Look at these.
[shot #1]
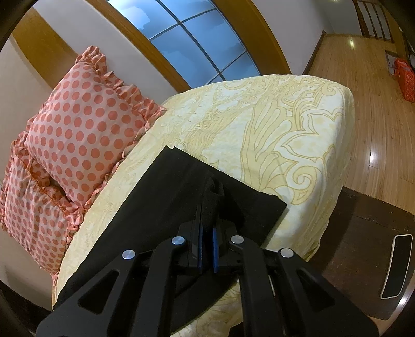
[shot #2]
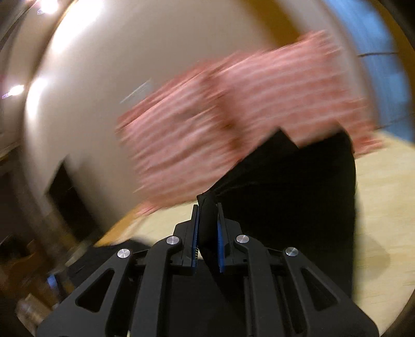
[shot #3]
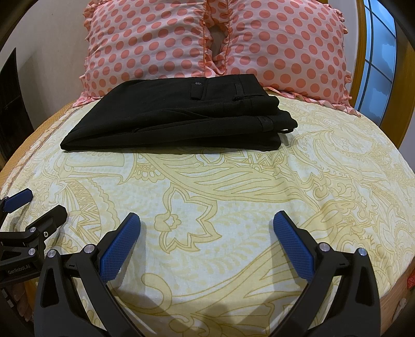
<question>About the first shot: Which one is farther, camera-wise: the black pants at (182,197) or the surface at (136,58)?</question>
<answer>the surface at (136,58)</answer>
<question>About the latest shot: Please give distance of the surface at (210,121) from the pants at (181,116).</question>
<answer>0.031 m</answer>
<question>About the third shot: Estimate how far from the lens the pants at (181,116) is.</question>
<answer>0.162 m</answer>
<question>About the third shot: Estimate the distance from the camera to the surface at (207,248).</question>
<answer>0.100 m</answer>
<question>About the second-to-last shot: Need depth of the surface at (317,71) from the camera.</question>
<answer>0.296 m</answer>
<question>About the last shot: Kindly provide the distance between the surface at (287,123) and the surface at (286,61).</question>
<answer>0.268 m</answer>
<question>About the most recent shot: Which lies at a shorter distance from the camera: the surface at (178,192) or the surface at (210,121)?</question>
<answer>the surface at (178,192)</answer>
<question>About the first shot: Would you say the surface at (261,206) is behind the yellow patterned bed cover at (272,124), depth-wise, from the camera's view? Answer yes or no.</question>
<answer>no</answer>
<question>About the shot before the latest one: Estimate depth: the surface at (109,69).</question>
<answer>0.619 m</answer>
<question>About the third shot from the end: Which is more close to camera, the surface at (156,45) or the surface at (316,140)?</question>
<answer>the surface at (316,140)</answer>
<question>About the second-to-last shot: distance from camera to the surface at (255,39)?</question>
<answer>0.437 m</answer>
